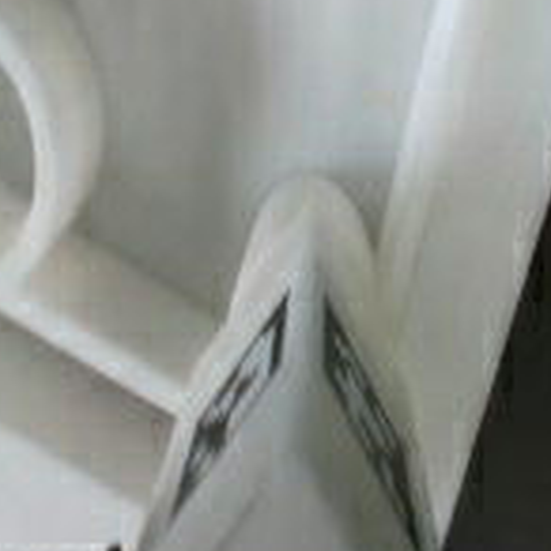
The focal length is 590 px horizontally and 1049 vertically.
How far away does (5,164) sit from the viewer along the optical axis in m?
0.151

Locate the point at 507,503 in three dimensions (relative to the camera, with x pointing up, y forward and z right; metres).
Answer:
(-0.035, 0.158, 0.064)

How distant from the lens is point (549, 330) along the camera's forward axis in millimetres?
147

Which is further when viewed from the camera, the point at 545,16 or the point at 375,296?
the point at 375,296

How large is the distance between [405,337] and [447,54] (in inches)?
1.31

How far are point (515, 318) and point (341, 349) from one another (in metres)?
0.078

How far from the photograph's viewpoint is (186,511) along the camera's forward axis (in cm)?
7.6

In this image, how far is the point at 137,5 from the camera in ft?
0.464

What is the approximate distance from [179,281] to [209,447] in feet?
0.239

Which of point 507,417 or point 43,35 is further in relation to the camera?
point 507,417

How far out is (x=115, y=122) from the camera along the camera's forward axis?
147mm

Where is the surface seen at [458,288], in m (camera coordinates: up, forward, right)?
(-0.001, 0.118, 0.037)

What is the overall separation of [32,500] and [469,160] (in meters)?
0.103

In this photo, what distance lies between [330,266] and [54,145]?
0.186ft

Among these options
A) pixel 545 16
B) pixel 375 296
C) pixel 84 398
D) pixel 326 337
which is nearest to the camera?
pixel 326 337

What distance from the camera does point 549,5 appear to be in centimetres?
10.6

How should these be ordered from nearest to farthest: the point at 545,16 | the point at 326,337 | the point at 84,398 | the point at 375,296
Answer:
1. the point at 326,337
2. the point at 545,16
3. the point at 375,296
4. the point at 84,398

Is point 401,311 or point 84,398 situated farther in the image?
point 84,398

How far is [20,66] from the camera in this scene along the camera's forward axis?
12.0cm

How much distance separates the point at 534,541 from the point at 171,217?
109 millimetres

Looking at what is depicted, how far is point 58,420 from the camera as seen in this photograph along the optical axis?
0.142 meters

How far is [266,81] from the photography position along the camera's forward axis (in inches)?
5.58

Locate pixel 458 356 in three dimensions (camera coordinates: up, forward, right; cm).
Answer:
(-0.9, 12.0, 3.8)
